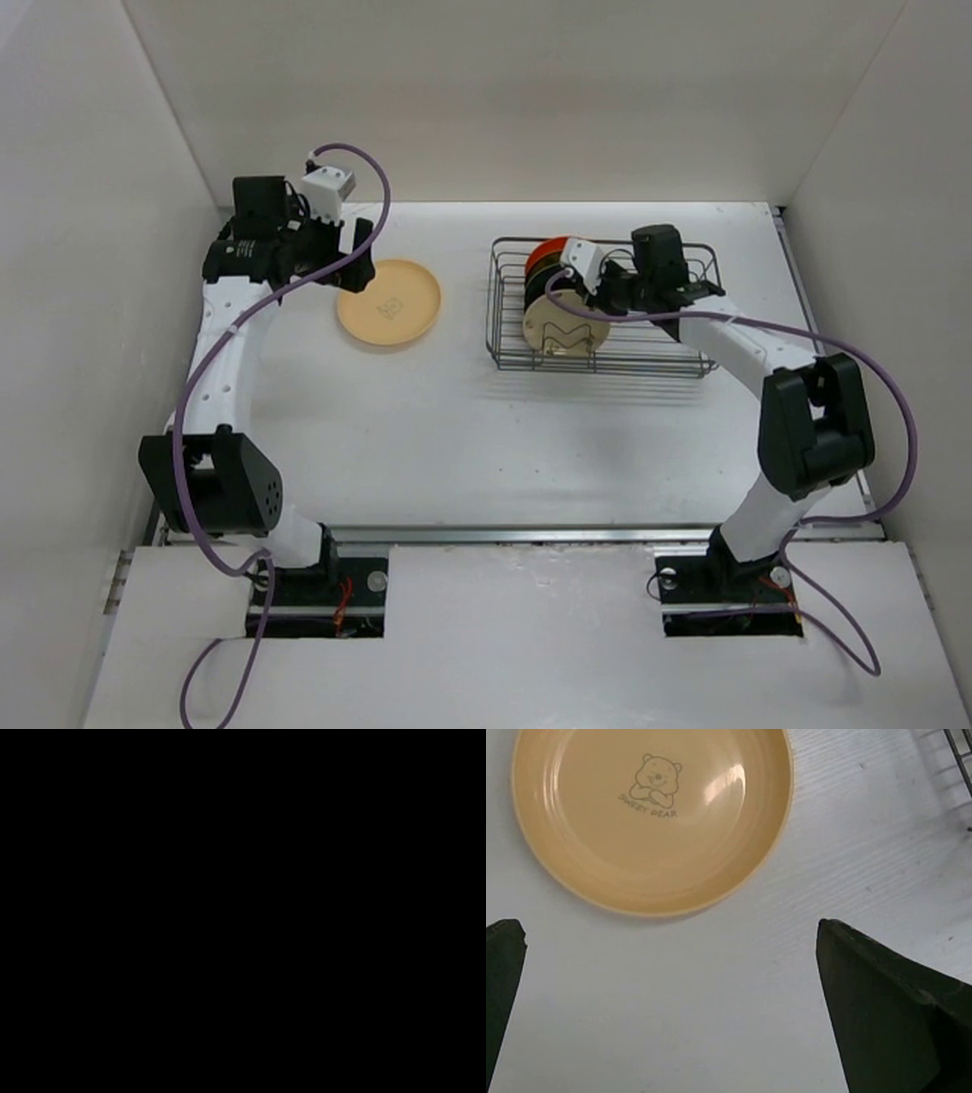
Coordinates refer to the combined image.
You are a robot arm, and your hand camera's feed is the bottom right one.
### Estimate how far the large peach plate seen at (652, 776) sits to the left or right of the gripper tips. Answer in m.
Left 0.018 m.

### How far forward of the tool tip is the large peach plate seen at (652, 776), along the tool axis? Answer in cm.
Roughly 21.6 cm.

